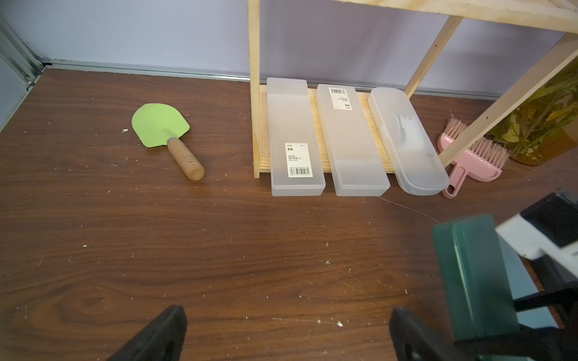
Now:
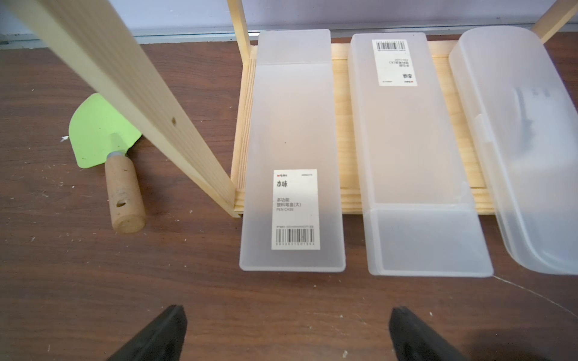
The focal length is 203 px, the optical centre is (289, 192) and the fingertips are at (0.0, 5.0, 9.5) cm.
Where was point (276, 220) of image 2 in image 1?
[289, 165]
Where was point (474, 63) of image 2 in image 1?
[378, 103]
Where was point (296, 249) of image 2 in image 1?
[301, 177]
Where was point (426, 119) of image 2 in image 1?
[357, 125]
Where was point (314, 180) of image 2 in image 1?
[306, 147]
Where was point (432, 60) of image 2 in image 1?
[358, 100]
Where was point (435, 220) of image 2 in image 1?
[364, 166]
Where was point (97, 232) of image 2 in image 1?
[159, 187]
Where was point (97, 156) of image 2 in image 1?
[156, 141]
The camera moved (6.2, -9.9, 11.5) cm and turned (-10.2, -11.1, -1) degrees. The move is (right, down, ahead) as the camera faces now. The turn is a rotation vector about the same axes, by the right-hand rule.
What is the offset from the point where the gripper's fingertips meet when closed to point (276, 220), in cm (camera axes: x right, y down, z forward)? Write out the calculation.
Same point in image 1: (289, 165)
Lens distortion: small
Corrected for the turn = (289, 165) rotated by (10.2, 11.1, 1) degrees = (331, 126)
Shift in y = 126 - 220 = -94 px
Pixels from centre = 126 - 192 = -66 px
Depth = (focal length * move down - pixels from centre * move ahead) / shift = (203 * (-9.9) - (-66) * 11.5) / (-94) = (-2009.7 - (-759)) / (-94) = -1250.7 / (-94) = 13.3 cm
Right of the camera = (x - centre x) * depth / focal length = (276 - 289) * 13.3 / 203 = -0.9 cm
Down from the camera = (y - centre y) * depth / focal length = (220 - 192) * 13.3 / 203 = 1.8 cm
Offset = (right, down, depth) - fingertips = (-0.9, 1.8, 13.3) - (0.0, 5.0, 9.5) = (-0.9, -3.2, 3.8) cm
Between the fingers? no
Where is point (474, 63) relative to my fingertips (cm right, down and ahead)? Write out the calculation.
Same point in image 1: (378, 103)
Lens distortion: small
Corrected for the turn = (378, 103) rotated by (10.2, 11.1, 1) degrees = (446, 43)
Shift in x = 446 - 474 = -28 px
Pixels from centre = 446 - 289 = 157 px
Depth = (focal length * move right - pixels from centre * move ahead) / shift = (203 * 6.2 - 157 * 11.5) / (-28) = (1258.6 - 1805.5) / (-28) = -546.9 / (-28) = 19.5 cm
Right of the camera ~ 17.8 cm
Down from the camera ~ -11.6 cm
Offset = (right, down, depth) - fingertips = (17.8, -11.6, 19.5) - (0.0, 5.0, 9.5) = (17.8, -16.6, 10.0) cm
Between the fingers? no
